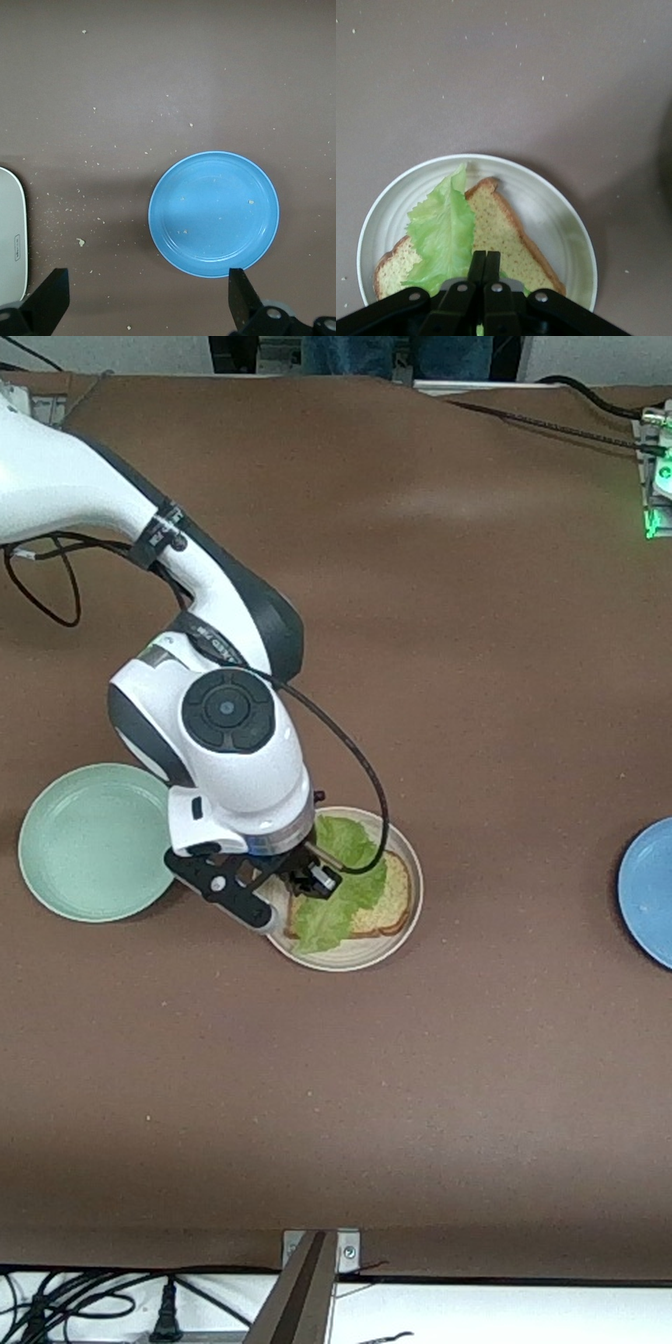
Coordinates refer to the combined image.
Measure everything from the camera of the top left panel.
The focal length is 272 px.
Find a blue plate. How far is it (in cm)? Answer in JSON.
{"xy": [214, 214], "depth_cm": 42.9}
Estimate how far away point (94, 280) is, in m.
0.442
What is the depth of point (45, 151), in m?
0.415
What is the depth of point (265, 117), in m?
0.420
